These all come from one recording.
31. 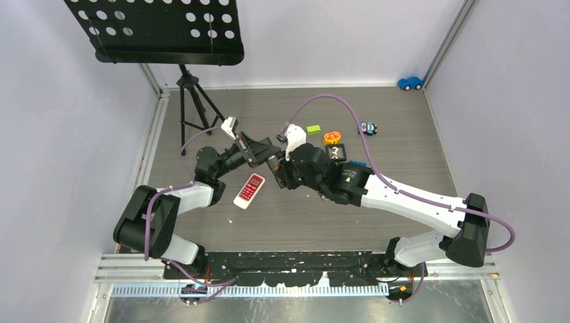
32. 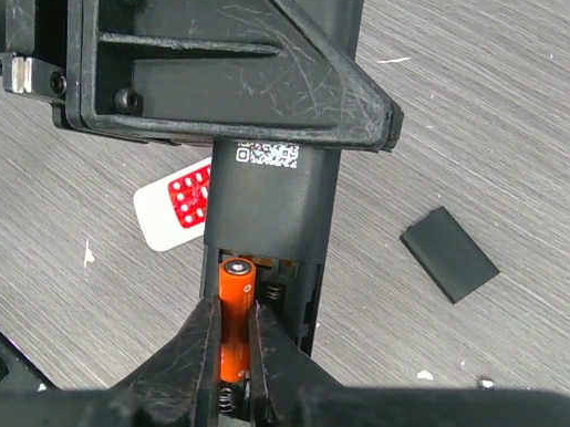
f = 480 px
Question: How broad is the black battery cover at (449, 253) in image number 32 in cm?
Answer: 3.9

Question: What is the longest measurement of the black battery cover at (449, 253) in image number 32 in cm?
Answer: 6.1

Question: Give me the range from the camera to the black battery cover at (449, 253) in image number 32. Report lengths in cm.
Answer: 34.0

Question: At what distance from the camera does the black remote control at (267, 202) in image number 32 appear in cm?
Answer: 14.0

